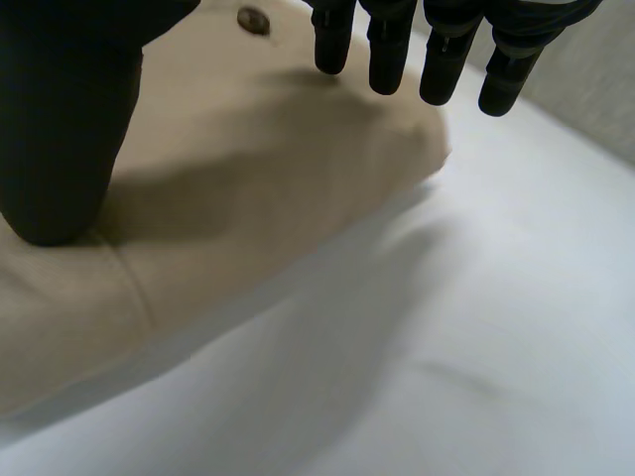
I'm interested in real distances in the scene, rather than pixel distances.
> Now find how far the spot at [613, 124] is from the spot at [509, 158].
That's roughly 26.7 cm.
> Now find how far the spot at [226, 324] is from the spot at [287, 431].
That's roughly 4.2 cm.
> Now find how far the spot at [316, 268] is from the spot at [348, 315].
That's roughly 2.6 cm.
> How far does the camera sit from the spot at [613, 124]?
Maybe 49.9 cm.
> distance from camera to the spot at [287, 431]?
I'd estimate 12.0 cm.
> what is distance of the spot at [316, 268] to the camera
I'd estimate 17.3 cm.
